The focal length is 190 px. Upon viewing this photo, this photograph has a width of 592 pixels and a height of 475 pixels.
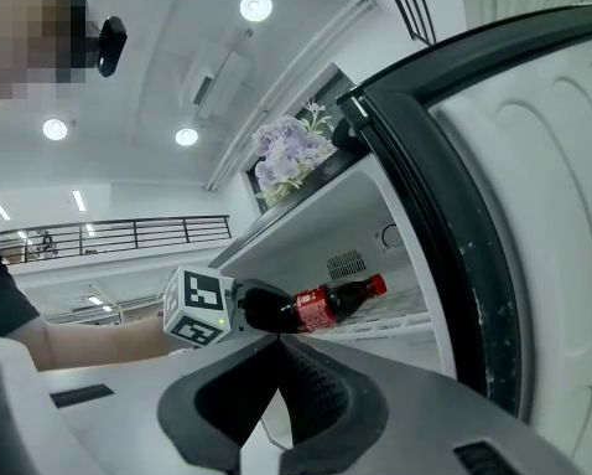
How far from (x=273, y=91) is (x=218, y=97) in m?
1.115

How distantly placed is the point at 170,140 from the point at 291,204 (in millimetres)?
4811

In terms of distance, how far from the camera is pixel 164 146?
3.483 m

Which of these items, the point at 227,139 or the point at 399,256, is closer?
the point at 399,256

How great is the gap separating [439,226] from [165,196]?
5.340m

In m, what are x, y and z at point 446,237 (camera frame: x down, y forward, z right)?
(0.000, 0.076, 0.071)

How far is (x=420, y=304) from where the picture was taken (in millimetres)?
211

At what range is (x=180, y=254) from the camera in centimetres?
373.9

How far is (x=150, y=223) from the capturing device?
140.76 inches

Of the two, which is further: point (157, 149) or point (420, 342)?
point (157, 149)

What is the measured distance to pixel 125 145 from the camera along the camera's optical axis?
291.3cm

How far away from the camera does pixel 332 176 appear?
16.8 centimetres

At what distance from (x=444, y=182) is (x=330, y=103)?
4184 mm

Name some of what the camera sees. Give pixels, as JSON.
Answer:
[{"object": "fridge door", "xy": [538, 179]}, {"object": "bottle", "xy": [321, 300]}]

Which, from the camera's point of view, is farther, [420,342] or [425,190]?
[420,342]

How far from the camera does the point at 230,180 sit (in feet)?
16.175

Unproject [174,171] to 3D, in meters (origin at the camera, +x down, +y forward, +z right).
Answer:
(-1.760, 4.193, -3.175)

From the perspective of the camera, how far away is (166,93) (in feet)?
8.274
